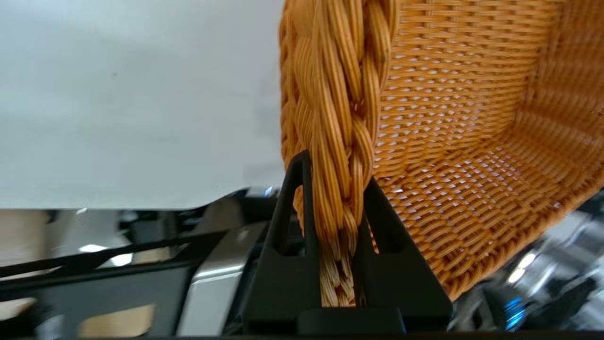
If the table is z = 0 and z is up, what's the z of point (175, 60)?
0.0 cm.

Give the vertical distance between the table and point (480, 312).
13.3 cm.

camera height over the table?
22.2 cm.

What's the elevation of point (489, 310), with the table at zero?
14.0 cm.

